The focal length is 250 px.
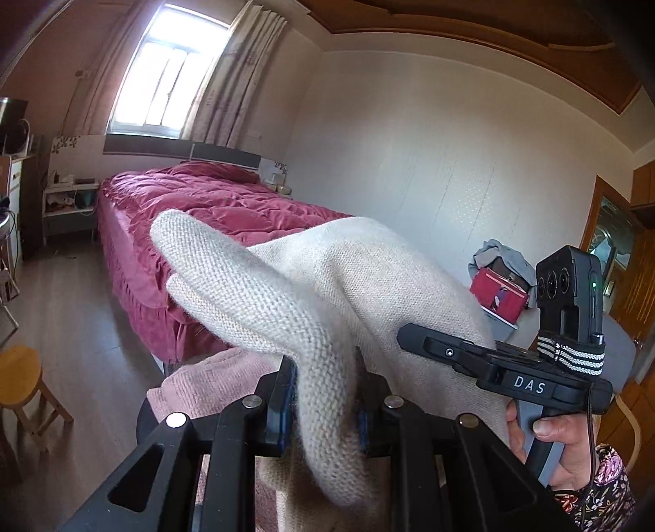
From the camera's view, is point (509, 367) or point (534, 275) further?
point (534, 275)

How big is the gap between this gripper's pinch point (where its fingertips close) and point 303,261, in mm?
57

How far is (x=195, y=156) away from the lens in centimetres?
204.6

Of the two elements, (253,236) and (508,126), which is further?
(508,126)

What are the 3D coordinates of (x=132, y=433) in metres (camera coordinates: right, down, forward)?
(-0.597, 0.463, 0.532)

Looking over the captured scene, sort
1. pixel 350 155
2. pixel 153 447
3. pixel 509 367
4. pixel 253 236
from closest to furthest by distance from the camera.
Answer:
1. pixel 153 447
2. pixel 509 367
3. pixel 253 236
4. pixel 350 155

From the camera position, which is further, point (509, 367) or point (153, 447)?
point (509, 367)

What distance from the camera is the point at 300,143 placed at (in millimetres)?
2937

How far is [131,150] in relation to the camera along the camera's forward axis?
1.478m

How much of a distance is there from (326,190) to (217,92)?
1.716 meters

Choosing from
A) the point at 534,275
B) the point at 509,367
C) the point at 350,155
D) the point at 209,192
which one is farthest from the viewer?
the point at 350,155

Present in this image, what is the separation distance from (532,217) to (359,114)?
2.180 m

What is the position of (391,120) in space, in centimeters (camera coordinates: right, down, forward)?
(77.4, -182.8, 226.1)

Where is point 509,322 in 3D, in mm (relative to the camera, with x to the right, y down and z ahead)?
(1537, 286, 1634)

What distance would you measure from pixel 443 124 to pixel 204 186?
91.27 inches

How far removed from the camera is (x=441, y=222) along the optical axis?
7.259 ft

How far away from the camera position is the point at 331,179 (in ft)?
9.207

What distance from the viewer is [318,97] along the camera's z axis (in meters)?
2.657

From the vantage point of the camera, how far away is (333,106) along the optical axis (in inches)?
101.78

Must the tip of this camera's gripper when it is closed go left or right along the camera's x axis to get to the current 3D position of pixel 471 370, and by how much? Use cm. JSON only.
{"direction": "right", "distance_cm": 8.6}

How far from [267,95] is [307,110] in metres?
0.630

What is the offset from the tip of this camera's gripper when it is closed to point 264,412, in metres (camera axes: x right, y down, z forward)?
(-0.019, 0.007, -0.055)

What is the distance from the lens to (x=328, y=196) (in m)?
2.868

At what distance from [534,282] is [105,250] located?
9.667ft

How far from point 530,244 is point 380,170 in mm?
1724

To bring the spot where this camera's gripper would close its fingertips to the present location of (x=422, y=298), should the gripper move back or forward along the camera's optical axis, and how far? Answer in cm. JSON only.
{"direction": "forward", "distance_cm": 3.4}

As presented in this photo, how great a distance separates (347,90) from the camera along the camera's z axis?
7.979ft
